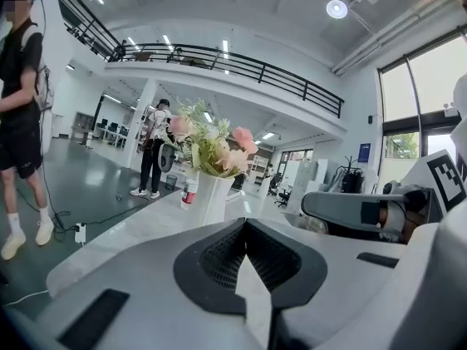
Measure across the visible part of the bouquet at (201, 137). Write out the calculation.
Actual size ≈ 16.9 cm
Opposite edges: (172, 119), (246, 166)
Size in pixels = √((246 − 172)² + (166 − 119)²) = 88 px
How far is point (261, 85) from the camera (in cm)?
273.4
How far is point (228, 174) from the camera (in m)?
0.245
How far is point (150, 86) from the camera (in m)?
2.519
